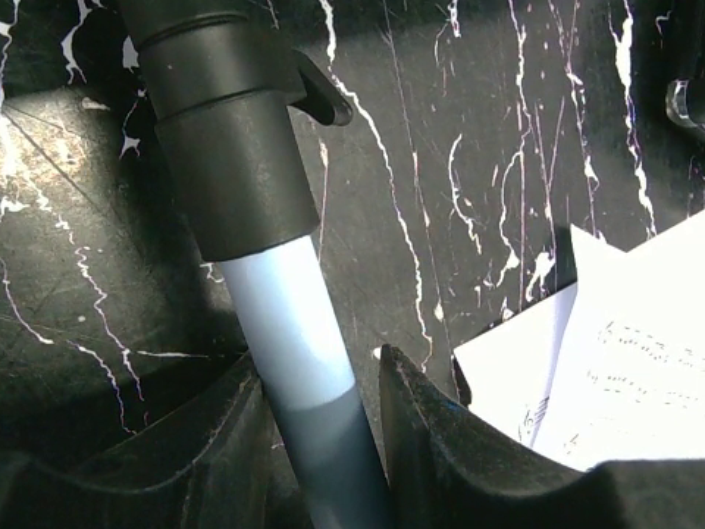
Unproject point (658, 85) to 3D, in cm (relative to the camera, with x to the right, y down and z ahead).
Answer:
(13.6, -7.9, 26.2)

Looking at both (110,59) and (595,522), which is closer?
(595,522)

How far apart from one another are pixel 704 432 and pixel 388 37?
0.834 ft

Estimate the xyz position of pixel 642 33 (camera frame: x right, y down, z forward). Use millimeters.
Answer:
(124, -98, 251)

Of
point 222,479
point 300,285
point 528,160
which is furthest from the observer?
point 528,160

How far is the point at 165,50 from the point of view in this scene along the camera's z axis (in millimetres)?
102

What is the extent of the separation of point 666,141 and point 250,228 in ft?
0.768

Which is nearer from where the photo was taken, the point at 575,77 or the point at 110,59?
the point at 110,59

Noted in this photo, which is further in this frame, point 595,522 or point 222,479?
point 222,479

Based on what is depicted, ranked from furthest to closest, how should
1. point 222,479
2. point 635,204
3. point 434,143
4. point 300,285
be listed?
point 635,204
point 434,143
point 300,285
point 222,479

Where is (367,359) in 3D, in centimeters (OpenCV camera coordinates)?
(0.5, 2.8, 17.2)

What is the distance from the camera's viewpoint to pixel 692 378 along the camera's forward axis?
10.66 inches

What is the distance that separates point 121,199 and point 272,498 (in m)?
0.089

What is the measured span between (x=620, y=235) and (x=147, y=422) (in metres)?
0.208

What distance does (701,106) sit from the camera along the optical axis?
9.47 inches

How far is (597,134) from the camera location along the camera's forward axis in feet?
0.774

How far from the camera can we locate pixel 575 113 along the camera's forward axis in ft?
0.742

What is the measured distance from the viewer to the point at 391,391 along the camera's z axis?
106mm

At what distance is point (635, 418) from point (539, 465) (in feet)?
0.664

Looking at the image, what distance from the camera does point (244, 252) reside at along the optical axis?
109 mm

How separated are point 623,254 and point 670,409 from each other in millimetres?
76

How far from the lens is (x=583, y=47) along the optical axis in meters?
0.227

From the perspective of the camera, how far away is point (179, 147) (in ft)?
0.351
